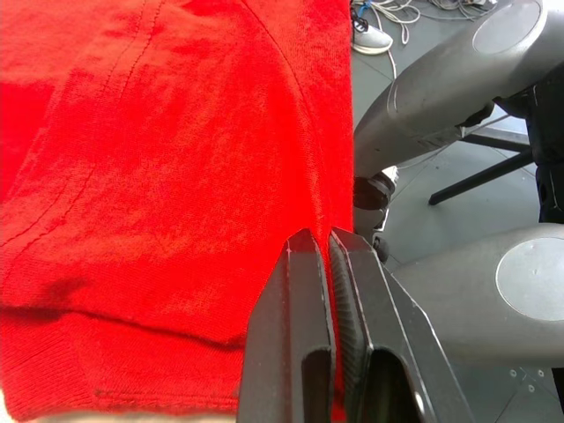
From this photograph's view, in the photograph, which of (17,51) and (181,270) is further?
(17,51)

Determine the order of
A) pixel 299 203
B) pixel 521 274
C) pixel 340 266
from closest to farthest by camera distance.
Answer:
pixel 340 266, pixel 299 203, pixel 521 274

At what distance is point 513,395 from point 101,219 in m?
1.009

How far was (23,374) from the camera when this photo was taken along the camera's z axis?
0.093m

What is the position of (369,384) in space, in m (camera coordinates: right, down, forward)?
(0.016, 0.031, 0.061)

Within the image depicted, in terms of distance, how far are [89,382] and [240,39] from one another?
0.467ft

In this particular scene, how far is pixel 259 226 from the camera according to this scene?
4.31 inches

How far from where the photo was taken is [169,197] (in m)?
0.118

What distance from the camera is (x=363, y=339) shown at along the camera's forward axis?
61 millimetres

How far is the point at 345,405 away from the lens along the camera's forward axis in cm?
6.6

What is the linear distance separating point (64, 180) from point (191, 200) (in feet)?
0.146

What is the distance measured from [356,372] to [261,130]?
91 mm

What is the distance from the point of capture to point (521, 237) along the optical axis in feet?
0.831

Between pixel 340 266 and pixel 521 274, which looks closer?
pixel 340 266

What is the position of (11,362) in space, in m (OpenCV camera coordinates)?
(-0.075, 0.042, 0.094)

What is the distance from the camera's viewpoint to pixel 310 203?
0.100 m

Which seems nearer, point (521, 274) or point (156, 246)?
point (156, 246)

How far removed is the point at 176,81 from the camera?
0.145m

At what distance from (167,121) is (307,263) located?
0.090 m

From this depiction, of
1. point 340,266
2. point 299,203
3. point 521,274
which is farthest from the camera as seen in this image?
point 521,274

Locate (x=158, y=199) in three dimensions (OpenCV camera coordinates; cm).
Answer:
(-4.2, -0.4, 11.7)

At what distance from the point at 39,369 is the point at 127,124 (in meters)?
0.086

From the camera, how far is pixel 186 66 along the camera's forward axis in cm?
14.9
